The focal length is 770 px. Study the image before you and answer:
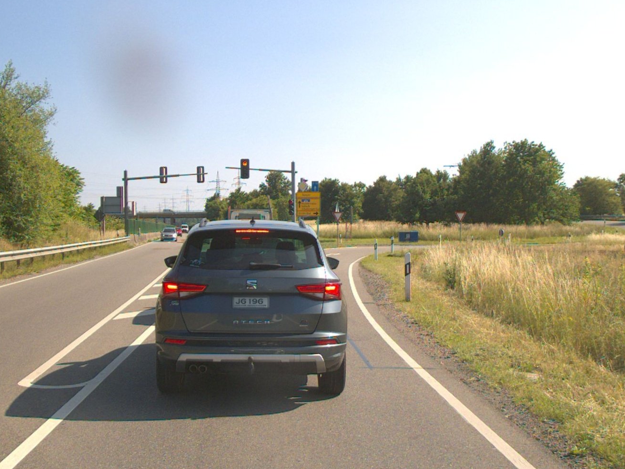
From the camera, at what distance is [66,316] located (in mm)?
13364

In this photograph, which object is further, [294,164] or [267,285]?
[294,164]

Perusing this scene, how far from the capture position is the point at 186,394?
22.5ft

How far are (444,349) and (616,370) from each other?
215 centimetres

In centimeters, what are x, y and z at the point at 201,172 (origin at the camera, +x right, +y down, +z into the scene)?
(-987, -525, 6806)

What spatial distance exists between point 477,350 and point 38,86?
3220 cm

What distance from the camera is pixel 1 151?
3484cm

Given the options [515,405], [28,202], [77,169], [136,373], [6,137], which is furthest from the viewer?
[77,169]

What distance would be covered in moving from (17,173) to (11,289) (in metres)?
18.0

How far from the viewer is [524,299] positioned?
14620 mm

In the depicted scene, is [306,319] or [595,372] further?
[595,372]

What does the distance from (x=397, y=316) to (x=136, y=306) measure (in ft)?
16.8

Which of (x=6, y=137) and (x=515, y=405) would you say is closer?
(x=515, y=405)

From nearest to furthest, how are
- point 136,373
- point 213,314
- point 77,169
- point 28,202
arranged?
1. point 213,314
2. point 136,373
3. point 28,202
4. point 77,169

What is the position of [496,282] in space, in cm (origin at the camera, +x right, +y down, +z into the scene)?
(395, 99, 1678)

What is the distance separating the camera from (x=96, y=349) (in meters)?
9.66

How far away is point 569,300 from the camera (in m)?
13.7

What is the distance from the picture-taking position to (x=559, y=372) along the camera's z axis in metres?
9.00

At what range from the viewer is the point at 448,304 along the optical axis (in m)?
16.6

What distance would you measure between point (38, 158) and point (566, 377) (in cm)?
3231

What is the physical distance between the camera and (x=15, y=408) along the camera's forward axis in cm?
655

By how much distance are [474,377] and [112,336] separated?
203 inches

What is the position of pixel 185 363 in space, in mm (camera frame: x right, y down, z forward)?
(-1099, 1067, 6624)
